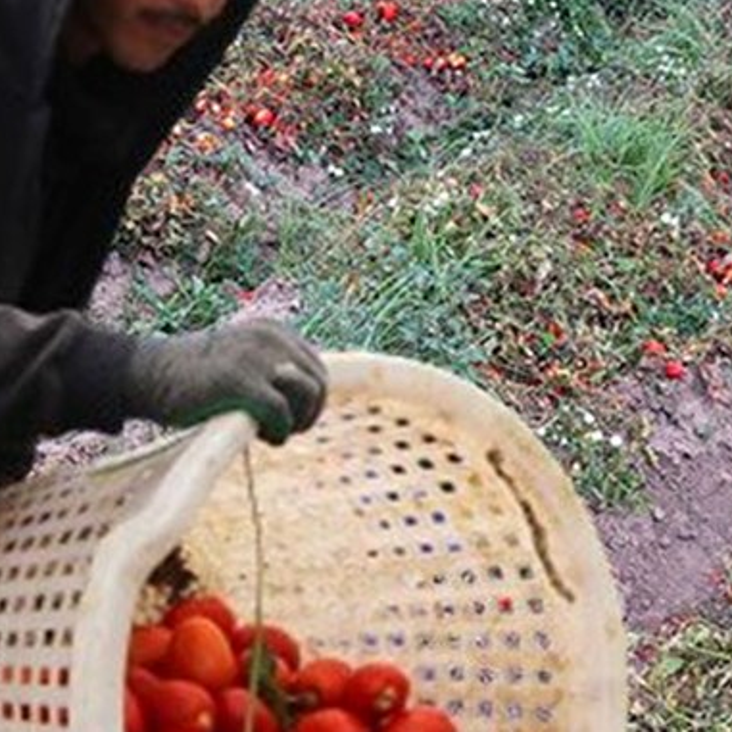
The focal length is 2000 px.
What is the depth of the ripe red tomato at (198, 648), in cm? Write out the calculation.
Endpoints: (204, 616), (204, 687)
Real size ≈ 7.4 cm
Size in the image = 687 − 616 = 71 px
Distance = focal length × real size ÷ size in the image = 2000 × 7.4 ÷ 71 = 208.5 cm
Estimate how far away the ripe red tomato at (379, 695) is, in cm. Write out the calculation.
Endpoints: (349, 673), (403, 710)
Real size ≈ 7.0 cm
Size in the image = √((403 − 349)² + (710 − 673)²) = 65 px
Distance = focal length × real size ÷ size in the image = 2000 × 7.0 ÷ 65 = 215.4 cm
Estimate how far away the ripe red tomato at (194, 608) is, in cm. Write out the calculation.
Endpoints: (163, 614), (237, 623)
Real size ≈ 8.1 cm
Size in the image = √((237 − 163)² + (623 − 614)²) = 75 px
Distance = focal length × real size ÷ size in the image = 2000 × 8.1 ÷ 75 = 216.0 cm
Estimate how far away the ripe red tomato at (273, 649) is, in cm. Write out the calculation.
Endpoints: (233, 637), (302, 652)
Real size ≈ 7.8 cm
Size in the image = √((302 − 233)² + (652 − 637)²) = 71 px
Distance = focal length × real size ÷ size in the image = 2000 × 7.8 ÷ 71 = 219.7 cm
